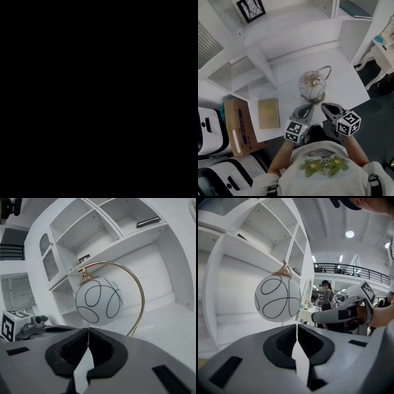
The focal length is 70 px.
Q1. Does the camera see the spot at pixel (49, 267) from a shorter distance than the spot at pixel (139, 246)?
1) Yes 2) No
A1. 2) No

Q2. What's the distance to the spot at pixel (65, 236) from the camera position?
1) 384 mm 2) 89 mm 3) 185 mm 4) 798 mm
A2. 1) 384 mm

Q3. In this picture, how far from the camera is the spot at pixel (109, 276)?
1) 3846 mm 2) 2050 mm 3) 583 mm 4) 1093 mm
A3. 3) 583 mm

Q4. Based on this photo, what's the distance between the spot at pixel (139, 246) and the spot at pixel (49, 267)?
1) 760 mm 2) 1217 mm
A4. 1) 760 mm

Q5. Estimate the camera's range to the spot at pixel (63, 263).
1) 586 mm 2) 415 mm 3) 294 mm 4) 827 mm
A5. 2) 415 mm

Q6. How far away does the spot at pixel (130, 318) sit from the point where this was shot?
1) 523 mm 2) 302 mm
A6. 1) 523 mm

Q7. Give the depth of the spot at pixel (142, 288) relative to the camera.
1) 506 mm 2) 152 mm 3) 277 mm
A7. 1) 506 mm

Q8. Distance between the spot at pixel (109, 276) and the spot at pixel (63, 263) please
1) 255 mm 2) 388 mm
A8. 2) 388 mm

